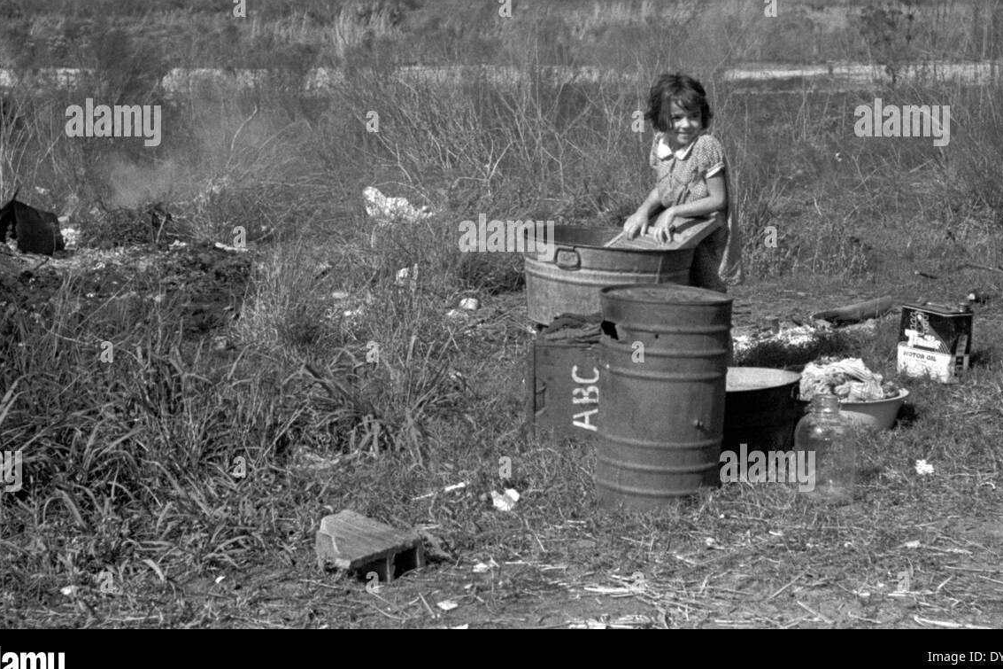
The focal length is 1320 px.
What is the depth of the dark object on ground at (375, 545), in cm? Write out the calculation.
Edges: (315, 534), (424, 560)
True span ≈ 37.7 cm
Apparent span = √((424 - 315)² + (560 - 534)²) = 112 px
Depth = focal length · true span / apparent span = 1320 · 37.7 / 112 = 444.3 cm
